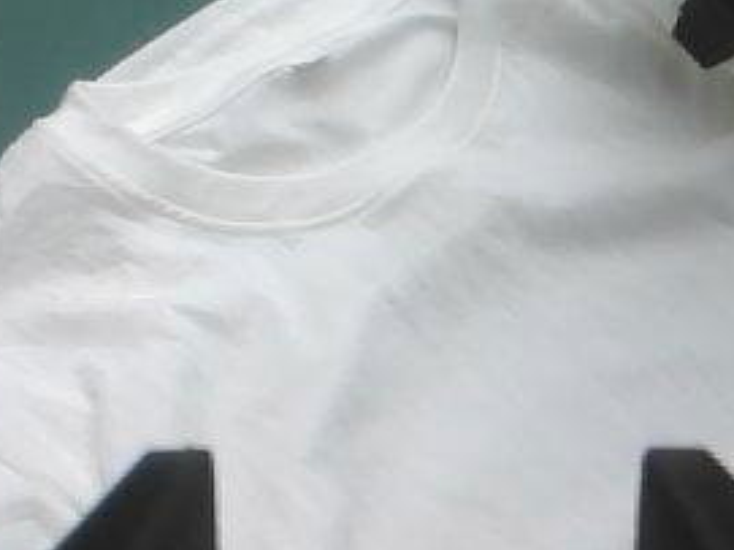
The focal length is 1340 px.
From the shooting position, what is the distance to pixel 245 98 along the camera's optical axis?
1.679 ft

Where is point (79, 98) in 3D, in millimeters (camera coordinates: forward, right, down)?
(500, -106, -66)

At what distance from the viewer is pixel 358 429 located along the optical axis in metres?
0.471

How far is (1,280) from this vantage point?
47.5 centimetres

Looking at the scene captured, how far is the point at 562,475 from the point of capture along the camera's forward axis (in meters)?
0.474

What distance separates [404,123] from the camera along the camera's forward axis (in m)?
0.525

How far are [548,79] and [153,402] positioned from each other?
0.685 feet

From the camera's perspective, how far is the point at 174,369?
1.541ft

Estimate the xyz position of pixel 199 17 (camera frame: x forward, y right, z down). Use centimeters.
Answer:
(53.8, -6.8, -10.4)

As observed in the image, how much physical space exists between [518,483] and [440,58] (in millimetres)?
177

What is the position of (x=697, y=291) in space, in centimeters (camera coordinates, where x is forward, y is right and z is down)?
(51.0, 12.7, 0.6)

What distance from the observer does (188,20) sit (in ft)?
1.759

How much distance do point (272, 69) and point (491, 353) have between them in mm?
139

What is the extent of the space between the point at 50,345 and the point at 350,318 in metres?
0.105

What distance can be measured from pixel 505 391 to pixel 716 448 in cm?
7.9

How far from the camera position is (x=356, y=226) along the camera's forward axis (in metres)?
0.505

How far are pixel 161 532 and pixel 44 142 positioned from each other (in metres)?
0.405

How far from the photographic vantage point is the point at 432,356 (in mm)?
486
